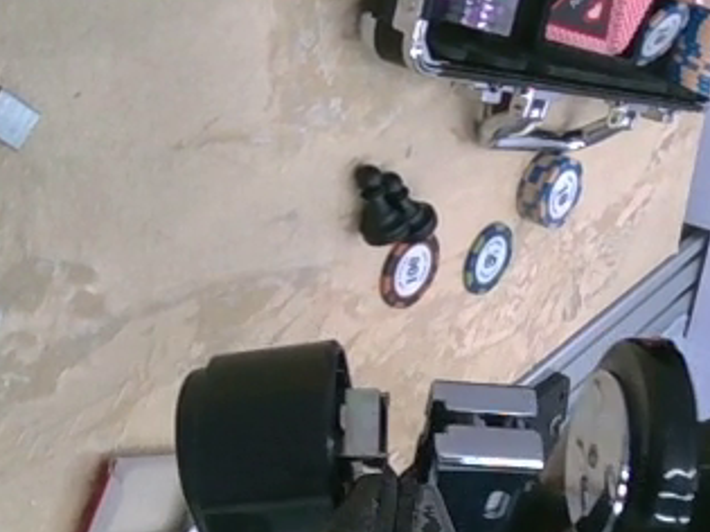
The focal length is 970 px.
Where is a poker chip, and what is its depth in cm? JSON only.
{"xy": [492, 253], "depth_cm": 51.3}
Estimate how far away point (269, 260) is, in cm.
38.3
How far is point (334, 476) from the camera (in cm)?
14.8
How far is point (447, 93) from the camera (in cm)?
43.2
